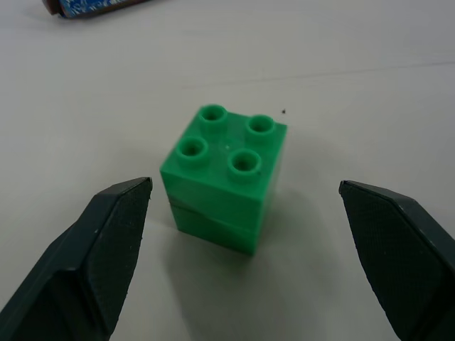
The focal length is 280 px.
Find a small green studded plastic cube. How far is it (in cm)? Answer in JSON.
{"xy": [226, 174], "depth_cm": 8.9}
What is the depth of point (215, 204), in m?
0.093
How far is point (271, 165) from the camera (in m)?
0.091
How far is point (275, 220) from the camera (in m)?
0.114
